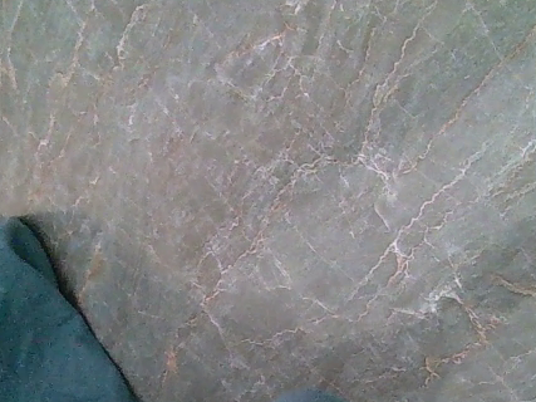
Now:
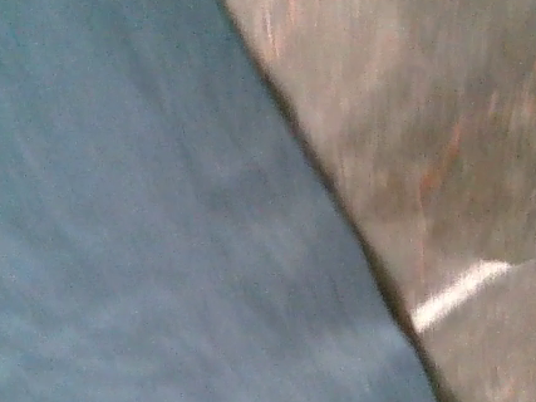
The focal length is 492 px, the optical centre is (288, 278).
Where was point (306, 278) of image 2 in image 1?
out of view
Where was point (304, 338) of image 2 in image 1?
out of view
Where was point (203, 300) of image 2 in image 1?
out of view
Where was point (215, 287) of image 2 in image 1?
out of view
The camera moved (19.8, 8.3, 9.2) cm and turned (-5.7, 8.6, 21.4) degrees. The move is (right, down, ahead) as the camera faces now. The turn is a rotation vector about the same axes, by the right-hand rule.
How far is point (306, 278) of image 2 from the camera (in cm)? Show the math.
Match in image 1: out of view, so can't triangulate
Depth ≈ 13.7 cm
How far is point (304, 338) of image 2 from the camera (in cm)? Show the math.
Match in image 1: out of view, so can't triangulate
Depth ≈ 14.8 cm
